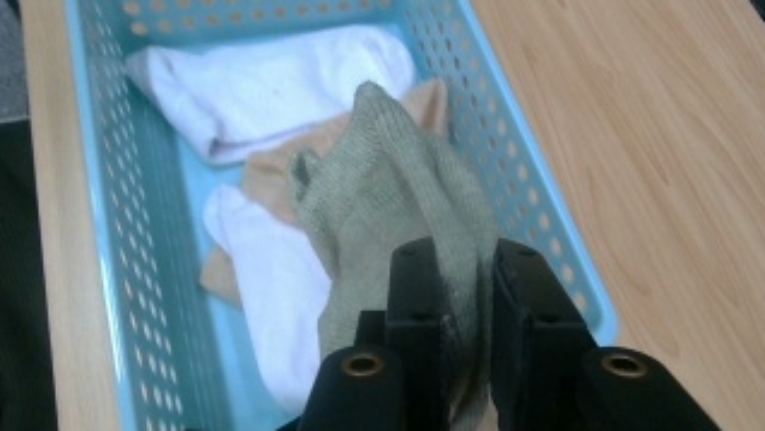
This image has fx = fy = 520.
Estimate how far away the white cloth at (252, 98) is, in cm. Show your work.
True size: about 16.3 cm
Opposite edges: (162, 108), (413, 82)
Size in the image = sqrt((413 - 162)^2 + (108 - 82)^2) = 252 px
Depth = focal length * true size / size in the image = 520 * 16.3 / 252 = 33.6 cm
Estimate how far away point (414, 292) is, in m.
0.085
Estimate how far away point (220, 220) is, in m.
0.301
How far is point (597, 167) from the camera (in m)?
0.381
